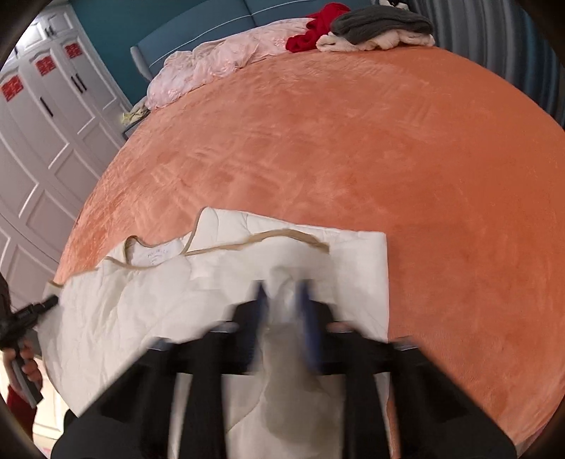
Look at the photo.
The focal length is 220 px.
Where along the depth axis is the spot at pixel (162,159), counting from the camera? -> 19.5 inches
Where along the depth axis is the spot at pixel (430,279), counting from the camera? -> 6.1 inches
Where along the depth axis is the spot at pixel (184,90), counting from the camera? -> 39.5 inches
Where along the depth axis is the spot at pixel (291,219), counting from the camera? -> 9.6 inches
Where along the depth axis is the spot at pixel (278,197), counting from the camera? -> 10.6 inches
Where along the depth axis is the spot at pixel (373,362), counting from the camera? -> 2.3 inches
